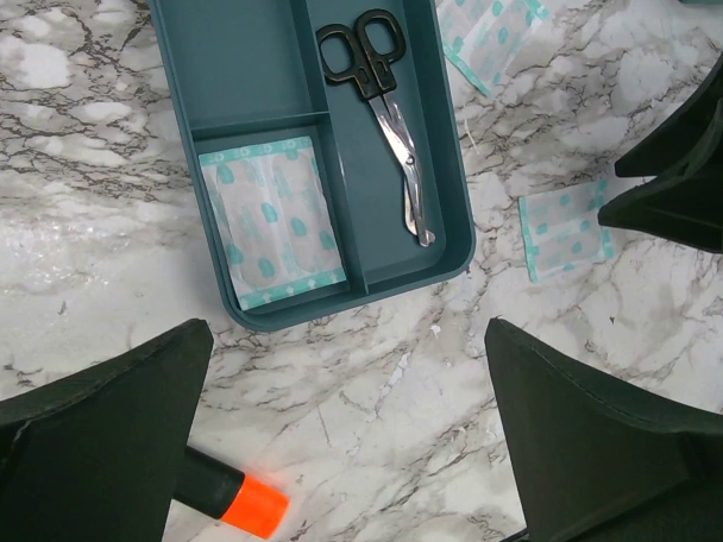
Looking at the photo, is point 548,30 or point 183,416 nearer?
point 183,416

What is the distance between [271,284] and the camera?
27.2cm

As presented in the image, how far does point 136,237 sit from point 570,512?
231 mm

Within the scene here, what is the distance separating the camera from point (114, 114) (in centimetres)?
23.7

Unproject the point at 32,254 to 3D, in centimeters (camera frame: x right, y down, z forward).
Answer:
(-16.0, -0.8, 22.7)

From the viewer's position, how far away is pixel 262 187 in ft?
0.88

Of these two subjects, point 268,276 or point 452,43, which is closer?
point 268,276

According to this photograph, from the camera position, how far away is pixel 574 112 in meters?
0.36

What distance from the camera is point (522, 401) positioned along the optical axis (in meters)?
0.12

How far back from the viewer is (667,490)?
0.196ft

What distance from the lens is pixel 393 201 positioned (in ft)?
0.98

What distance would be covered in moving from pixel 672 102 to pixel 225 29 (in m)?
0.38

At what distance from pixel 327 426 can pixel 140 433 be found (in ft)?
0.65

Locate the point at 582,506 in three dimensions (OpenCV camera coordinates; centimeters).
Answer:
(4.0, 4.3, 8.4)

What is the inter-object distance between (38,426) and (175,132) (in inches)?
8.15

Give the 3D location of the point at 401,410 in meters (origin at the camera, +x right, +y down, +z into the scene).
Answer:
(0.027, 0.093, 0.311)

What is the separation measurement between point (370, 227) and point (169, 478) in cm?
19.9

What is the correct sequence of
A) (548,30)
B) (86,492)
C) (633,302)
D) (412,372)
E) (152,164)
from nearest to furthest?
(86,492) < (152,164) < (412,372) < (548,30) < (633,302)

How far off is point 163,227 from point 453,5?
0.24m

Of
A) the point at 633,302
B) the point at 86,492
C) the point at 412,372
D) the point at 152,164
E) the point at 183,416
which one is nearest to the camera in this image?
the point at 86,492

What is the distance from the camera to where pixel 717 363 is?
44.4 cm

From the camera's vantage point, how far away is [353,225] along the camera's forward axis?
0.878 ft

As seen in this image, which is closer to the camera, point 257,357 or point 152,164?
point 152,164
